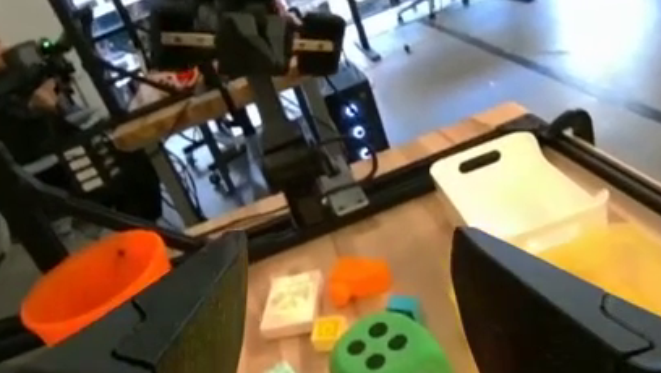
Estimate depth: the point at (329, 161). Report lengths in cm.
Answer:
82.7 centimeters.
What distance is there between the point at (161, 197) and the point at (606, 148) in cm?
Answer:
186.6 centimeters.
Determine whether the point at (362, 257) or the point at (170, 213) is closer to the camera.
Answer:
The point at (362, 257).
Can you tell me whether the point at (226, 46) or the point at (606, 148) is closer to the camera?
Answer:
The point at (226, 46).
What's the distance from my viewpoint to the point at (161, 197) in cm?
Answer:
198.1 centimeters.
